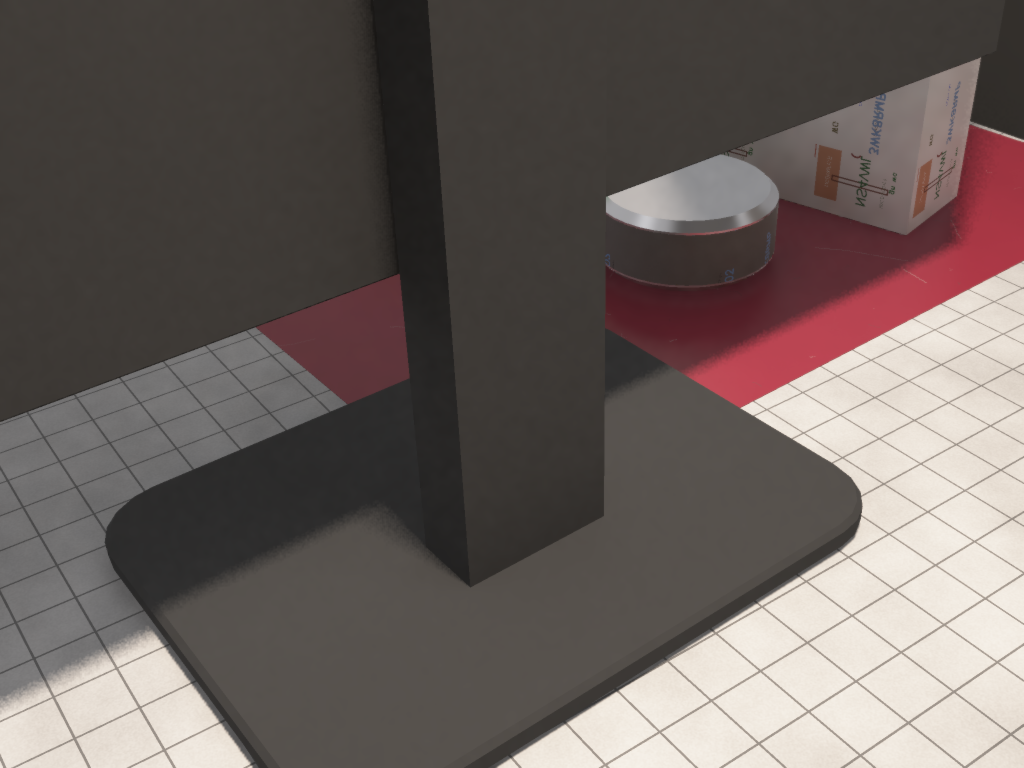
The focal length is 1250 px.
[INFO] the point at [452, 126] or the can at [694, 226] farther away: The can at [694, 226].
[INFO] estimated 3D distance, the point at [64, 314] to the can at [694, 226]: 0.313 m.
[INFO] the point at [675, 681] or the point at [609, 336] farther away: The point at [609, 336].
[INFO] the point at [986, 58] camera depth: 1.008 m.
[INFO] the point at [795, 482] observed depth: 0.429 m.
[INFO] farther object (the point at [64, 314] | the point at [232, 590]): The point at [232, 590].
